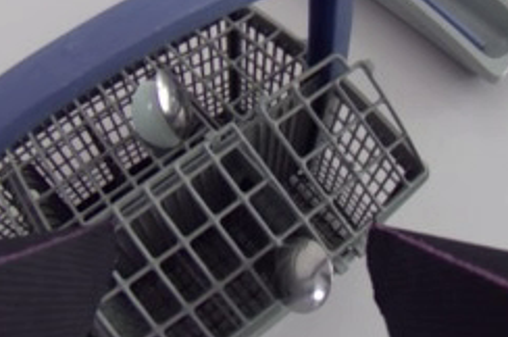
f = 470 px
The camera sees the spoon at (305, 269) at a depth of 16 centimeters.
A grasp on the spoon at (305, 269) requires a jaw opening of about 2 centimeters.
